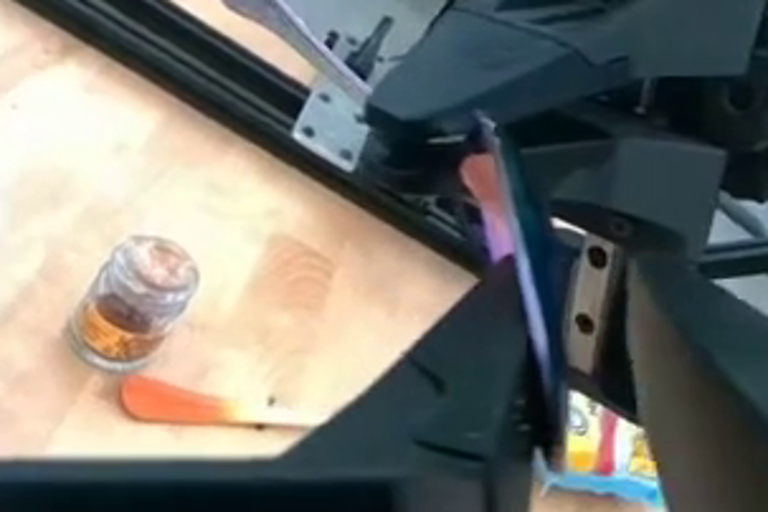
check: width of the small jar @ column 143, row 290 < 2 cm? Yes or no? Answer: no
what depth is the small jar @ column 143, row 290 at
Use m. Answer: 0.355 m
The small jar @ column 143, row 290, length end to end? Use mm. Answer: 65 mm
